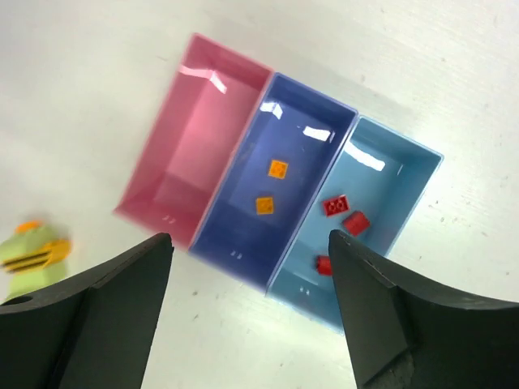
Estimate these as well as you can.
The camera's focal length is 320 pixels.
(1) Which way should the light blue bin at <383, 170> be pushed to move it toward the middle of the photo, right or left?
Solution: left
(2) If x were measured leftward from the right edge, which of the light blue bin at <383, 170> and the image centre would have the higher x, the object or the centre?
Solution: the centre
